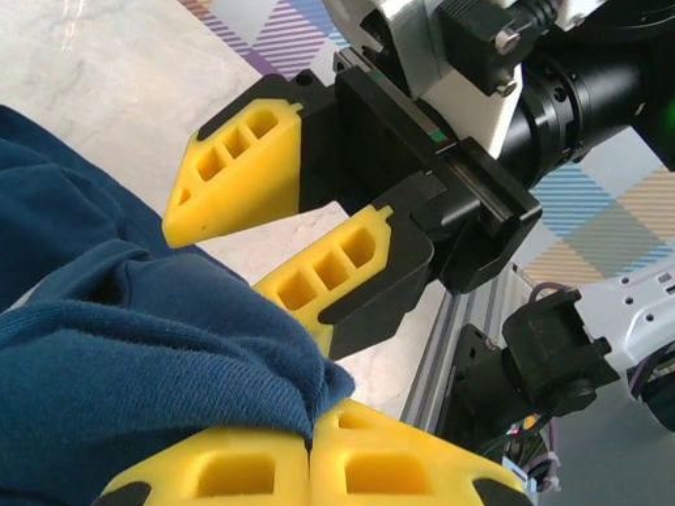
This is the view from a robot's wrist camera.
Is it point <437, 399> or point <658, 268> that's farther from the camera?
point <437, 399>
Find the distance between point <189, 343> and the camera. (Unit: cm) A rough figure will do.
8
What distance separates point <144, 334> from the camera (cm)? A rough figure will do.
8
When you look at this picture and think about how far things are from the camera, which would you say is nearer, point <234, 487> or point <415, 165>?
point <234, 487>
